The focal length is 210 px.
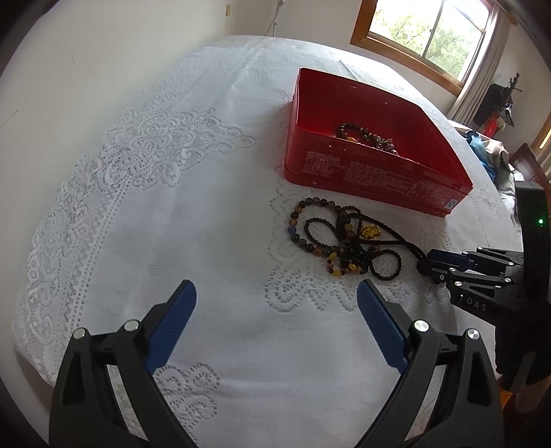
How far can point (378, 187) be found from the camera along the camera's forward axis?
0.214 meters

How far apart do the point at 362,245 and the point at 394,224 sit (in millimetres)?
57

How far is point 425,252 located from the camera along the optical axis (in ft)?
0.664

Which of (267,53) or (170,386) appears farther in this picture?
(267,53)

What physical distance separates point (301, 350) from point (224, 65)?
627mm

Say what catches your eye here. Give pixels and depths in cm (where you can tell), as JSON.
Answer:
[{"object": "lace-covered bed", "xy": [155, 206]}, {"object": "red tin box", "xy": [361, 179], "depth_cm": 20.8}, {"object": "window", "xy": [430, 38]}]

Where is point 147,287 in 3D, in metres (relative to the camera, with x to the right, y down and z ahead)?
(-0.110, 0.051, 0.152)

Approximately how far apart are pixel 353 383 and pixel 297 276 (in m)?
0.105

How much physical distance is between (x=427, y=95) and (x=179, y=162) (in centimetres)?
257.6

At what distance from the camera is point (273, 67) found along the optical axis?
0.446m

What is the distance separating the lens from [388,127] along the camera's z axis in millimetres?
343

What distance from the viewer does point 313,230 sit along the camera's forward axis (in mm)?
200

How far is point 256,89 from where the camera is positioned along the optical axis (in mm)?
354

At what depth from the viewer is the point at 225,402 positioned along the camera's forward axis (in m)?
0.113

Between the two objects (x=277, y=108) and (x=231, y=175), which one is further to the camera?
(x=277, y=108)

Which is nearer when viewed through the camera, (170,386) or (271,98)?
(170,386)

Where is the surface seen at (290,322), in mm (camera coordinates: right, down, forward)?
(11, 74, 153)

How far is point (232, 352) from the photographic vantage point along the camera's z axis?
0.136 metres
